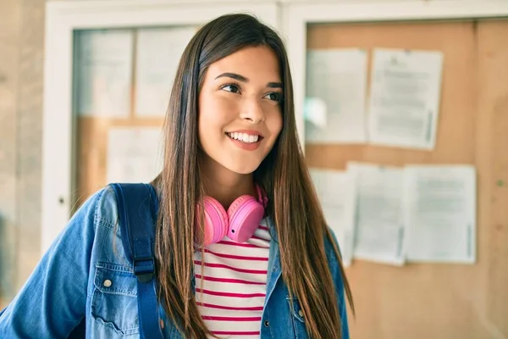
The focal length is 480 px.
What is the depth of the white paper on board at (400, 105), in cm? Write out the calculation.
Edge pixels: (404, 49), (404, 147)
True size ≈ 36.4 cm
Size in the image = 147 - 49 = 98 px
Depth = focal length · true size / size in the image = 480 · 36.4 / 98 = 178.3 cm
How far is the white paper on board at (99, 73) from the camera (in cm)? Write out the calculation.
Edge pixels: (103, 30), (102, 117)
True size ≈ 36.0 cm
Size in the image = √((103 - 102)² + (117 - 30)²) = 87 px
Depth = focal length · true size / size in the image = 480 · 36.0 / 87 = 198.6 cm
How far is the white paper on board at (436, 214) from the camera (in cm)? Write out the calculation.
Edge pixels: (440, 165), (440, 262)
True size ≈ 35.5 cm
Size in the image = 262 - 165 = 97 px
Depth = focal length · true size / size in the image = 480 · 35.5 / 97 = 175.7 cm
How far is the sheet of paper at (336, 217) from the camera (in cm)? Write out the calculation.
Edge pixels: (314, 168), (347, 267)
True size ≈ 39.6 cm
Size in the image = √((347 - 314)² + (267 - 168)²) = 104 px
Depth = focal length · true size / size in the image = 480 · 39.6 / 104 = 182.8 cm
